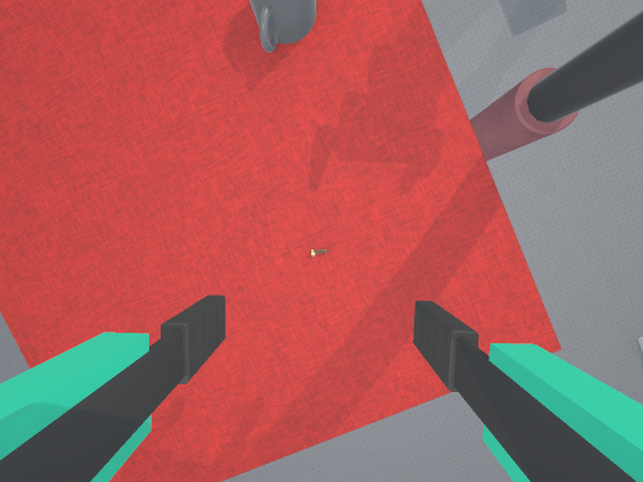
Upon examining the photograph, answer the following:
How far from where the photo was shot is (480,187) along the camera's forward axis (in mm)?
382

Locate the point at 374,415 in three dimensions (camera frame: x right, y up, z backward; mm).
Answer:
(87, -285, -411)

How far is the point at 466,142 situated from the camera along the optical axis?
37.9 centimetres

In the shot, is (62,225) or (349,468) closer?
(62,225)

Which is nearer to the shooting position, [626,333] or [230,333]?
[230,333]

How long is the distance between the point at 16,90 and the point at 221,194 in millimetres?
362

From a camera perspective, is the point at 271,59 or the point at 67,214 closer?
the point at 271,59

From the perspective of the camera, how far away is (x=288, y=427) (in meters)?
0.417

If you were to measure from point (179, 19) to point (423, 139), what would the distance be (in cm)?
40.9

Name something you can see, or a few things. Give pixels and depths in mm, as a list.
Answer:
- mug (283, 18): 333 mm

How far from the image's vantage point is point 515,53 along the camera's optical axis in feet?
3.277

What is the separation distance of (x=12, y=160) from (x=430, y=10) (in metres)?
1.343

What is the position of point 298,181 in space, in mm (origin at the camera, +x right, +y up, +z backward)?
(-35, 92, -391)

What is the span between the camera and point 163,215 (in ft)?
1.319

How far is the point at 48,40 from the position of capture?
1.282ft

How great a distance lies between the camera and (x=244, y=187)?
395 mm

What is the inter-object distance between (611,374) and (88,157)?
6.106ft

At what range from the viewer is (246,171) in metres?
0.393
